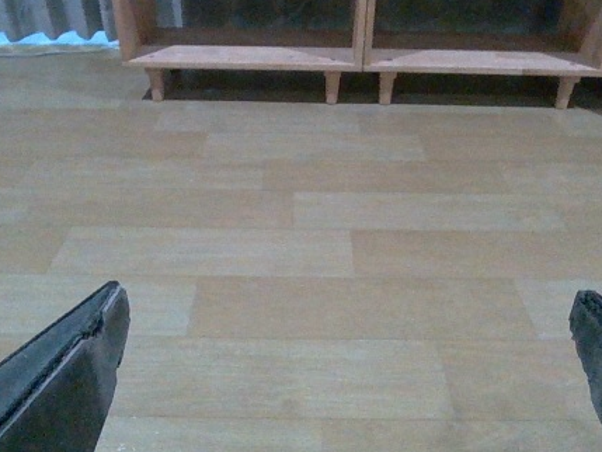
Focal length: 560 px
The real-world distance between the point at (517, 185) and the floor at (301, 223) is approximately 0.454 m.
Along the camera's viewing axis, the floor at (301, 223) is 0.990 m out.
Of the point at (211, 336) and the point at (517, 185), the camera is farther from the point at (517, 185).
